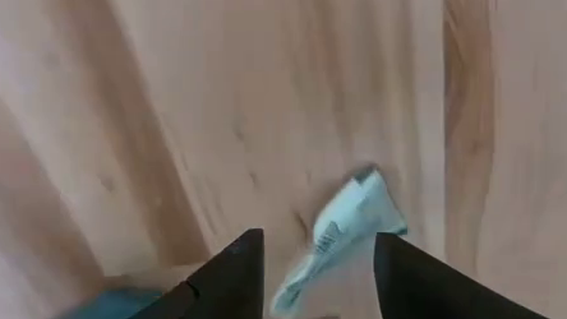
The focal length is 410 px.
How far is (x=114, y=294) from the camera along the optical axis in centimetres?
16.4

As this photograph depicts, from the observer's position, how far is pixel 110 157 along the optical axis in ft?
0.464

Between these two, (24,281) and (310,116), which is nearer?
(310,116)

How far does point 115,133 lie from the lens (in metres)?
0.137

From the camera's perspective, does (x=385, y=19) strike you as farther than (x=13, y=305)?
No

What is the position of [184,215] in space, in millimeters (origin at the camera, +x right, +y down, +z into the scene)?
(-36, 21, 152)

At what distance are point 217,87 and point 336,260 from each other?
79 millimetres

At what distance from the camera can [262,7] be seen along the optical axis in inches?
4.65

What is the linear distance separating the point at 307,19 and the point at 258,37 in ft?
0.049

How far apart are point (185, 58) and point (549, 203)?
0.448 ft

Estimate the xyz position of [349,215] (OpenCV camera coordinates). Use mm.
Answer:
(23, 19, 144)

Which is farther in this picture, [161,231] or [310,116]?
[161,231]

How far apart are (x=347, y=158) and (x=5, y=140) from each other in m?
0.115

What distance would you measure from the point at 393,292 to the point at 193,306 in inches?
1.81

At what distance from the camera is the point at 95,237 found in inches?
6.21

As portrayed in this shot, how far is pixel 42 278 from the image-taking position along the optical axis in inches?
6.62

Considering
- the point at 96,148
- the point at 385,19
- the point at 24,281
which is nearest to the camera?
the point at 385,19

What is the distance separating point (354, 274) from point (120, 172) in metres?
0.098

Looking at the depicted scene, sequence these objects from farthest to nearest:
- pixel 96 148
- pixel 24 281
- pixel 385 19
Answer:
pixel 24 281, pixel 96 148, pixel 385 19

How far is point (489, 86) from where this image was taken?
12.8cm

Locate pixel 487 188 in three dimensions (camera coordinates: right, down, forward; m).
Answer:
(0.072, 0.010, 0.145)

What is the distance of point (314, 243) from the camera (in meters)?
0.149

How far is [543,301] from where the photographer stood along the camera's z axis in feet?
0.565
